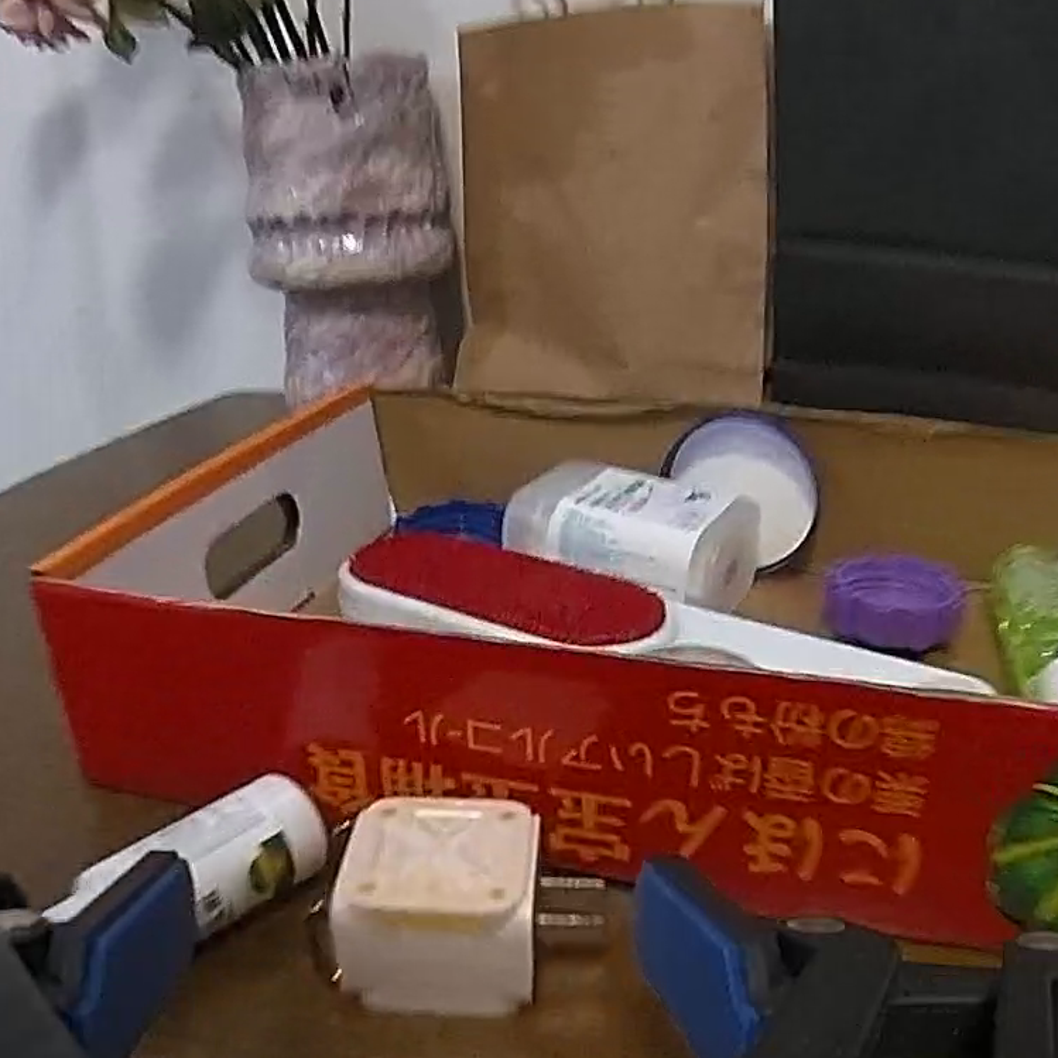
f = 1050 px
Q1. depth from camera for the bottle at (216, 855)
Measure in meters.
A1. That's 0.241 m.

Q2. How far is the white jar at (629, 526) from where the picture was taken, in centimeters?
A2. Estimated at 36.6 cm.

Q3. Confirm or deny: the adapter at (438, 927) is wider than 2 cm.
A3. yes

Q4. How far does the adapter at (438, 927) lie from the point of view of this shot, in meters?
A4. 0.211 m from the camera.

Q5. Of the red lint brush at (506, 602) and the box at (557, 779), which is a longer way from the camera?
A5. Looks like the red lint brush.

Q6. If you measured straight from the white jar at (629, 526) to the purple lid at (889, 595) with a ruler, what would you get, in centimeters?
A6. That's roughly 9.8 cm.

